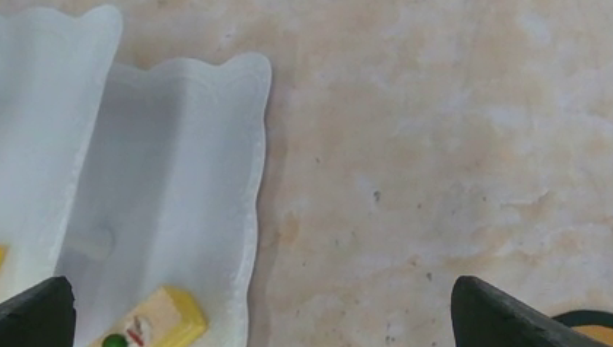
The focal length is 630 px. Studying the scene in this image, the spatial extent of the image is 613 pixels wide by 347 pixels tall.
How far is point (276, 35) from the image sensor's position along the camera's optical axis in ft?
1.412

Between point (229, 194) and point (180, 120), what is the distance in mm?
63

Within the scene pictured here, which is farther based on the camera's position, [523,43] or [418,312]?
[523,43]

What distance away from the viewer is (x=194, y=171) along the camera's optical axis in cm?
40.5

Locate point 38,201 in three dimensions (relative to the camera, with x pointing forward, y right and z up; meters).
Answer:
(0.272, -0.118, -0.013)

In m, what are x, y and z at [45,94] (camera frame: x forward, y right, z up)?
(0.294, -0.123, 0.037)

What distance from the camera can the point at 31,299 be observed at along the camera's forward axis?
0.120 metres

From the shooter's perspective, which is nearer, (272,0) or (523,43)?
(523,43)

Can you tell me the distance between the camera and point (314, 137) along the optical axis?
39.9 cm

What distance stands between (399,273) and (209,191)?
0.423 ft

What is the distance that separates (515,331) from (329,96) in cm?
30.4

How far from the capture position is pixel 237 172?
1.297ft

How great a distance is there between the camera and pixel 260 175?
0.390 meters

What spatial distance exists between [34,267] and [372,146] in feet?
0.684

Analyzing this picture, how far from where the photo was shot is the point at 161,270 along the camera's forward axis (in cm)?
39.6

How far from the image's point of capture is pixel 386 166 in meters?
0.380

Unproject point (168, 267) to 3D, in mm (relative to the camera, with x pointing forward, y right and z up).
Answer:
(395, -88, -60)

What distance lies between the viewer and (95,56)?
0.285 m

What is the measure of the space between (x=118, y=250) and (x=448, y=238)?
0.211 meters

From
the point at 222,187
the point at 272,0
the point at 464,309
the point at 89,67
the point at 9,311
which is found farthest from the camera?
the point at 272,0

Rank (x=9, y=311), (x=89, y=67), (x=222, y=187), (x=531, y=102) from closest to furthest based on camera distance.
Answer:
1. (x=9, y=311)
2. (x=89, y=67)
3. (x=531, y=102)
4. (x=222, y=187)

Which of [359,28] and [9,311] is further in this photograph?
[359,28]

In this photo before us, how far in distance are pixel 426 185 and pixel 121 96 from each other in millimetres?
218
